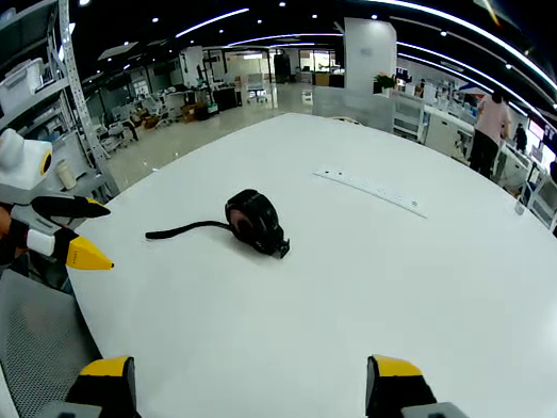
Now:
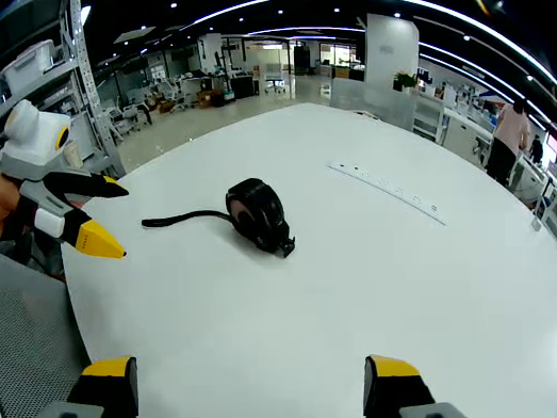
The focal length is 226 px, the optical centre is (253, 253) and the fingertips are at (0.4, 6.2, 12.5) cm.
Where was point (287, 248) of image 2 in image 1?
[282, 250]
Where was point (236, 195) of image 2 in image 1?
[235, 205]
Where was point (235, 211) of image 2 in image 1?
[235, 220]
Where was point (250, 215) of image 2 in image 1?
[249, 222]
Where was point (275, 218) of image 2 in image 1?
[271, 223]
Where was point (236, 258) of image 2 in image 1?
[237, 264]
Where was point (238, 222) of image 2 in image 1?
[237, 230]
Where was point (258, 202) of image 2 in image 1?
[255, 210]
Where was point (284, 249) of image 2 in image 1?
[280, 251]
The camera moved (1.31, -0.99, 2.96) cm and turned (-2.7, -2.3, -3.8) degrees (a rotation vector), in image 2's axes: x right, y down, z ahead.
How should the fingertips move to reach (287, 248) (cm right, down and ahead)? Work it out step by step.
Match in image 1: (282, 250)
Lens distortion: small
With the camera's turn undone = (282, 250) rotated by (2.7, 2.3, 3.8) degrees = (292, 242)
Parallax in y = 242 - 248 = -6 px, too small to triangulate
Estimated depth ≈ 30.0 cm
Right of the camera = (x - centre x) × depth / focal length = (287 - 253) × 30.0 / 226 = 4.5 cm
Down from the camera = (y - centre y) × depth / focal length = (248 - 253) × 30.0 / 226 = -0.7 cm
Offset = (right, down, depth) - fingertips = (4.5, -0.7, 30.0) - (0.4, 6.2, 12.5) = (4.1, -6.9, 17.5) cm
If I closed now, would that point be between the fingertips? no
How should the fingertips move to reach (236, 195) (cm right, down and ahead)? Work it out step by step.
Match in image 1: (235, 205)
Lens distortion: too large to triangulate
Estimated depth ≈ 28.3 cm
Right of the camera ≈ -2.1 cm
Down from the camera ≈ -7.5 cm
Offset = (right, down, depth) - fingertips = (-2.1, -7.5, 28.3) - (0.4, 6.2, 12.5) = (-2.5, -13.7, 15.8) cm
If I closed now, would that point be between the fingertips? no
